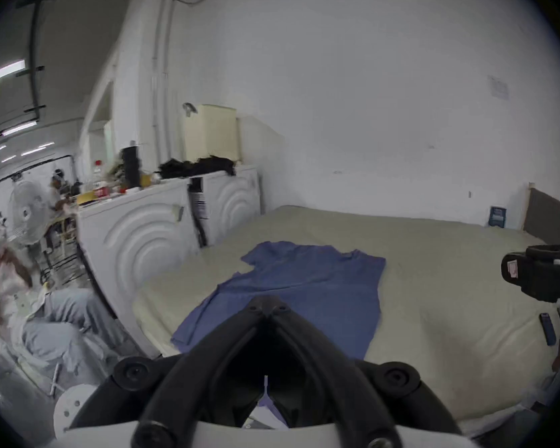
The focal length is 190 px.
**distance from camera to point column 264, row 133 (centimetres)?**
Estimated at 139.1 centimetres.

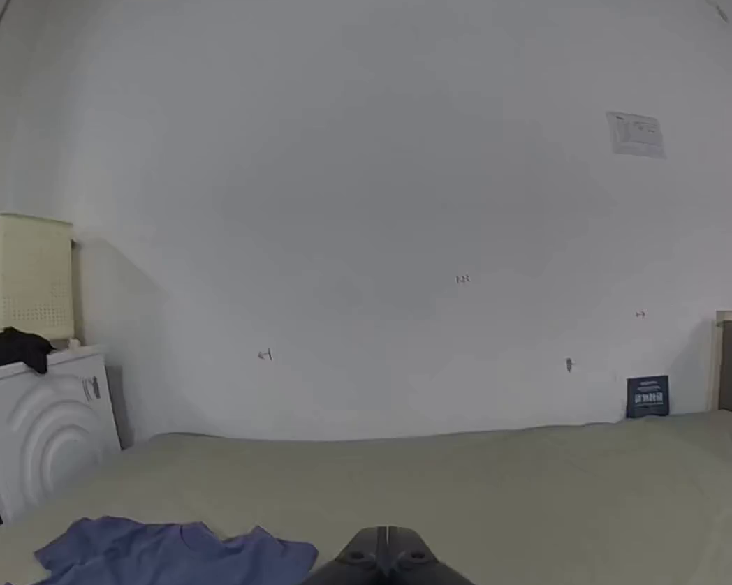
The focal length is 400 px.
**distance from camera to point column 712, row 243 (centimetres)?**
Estimated at 107.4 centimetres.

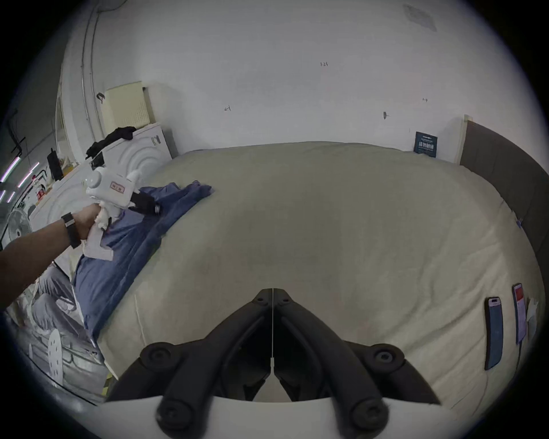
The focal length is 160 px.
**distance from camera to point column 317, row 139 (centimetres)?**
Estimated at 87.6 centimetres.

